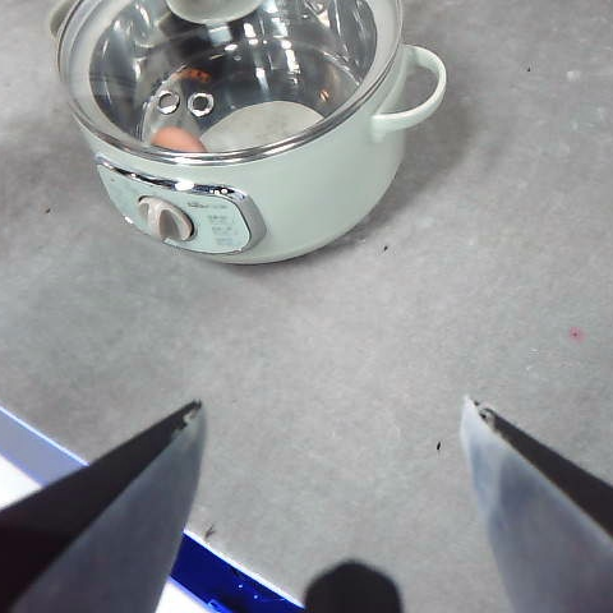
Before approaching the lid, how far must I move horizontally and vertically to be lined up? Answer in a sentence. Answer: Aiming the tool tip at the lid without moving forward requires 9.4 cm to the left and 8.4 cm up.
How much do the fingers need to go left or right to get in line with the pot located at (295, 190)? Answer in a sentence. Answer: The arm's lateral step to align the jaws with the pot is 3.2 cm to the left.
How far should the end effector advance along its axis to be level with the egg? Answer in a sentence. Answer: In the pointing direction, the distance still to close between the jaws and the egg is 33.0 cm.
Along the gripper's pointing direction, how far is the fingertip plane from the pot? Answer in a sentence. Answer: Along the gripper's pointing direction, the pot lies ahead of the fingertips by 26.5 cm.
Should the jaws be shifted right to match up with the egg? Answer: no
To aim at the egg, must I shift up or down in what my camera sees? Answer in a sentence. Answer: In the camera picture, the jaws need to travel toward the egg by going up.
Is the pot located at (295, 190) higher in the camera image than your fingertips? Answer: Yes.
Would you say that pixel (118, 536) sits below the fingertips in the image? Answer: Yes.
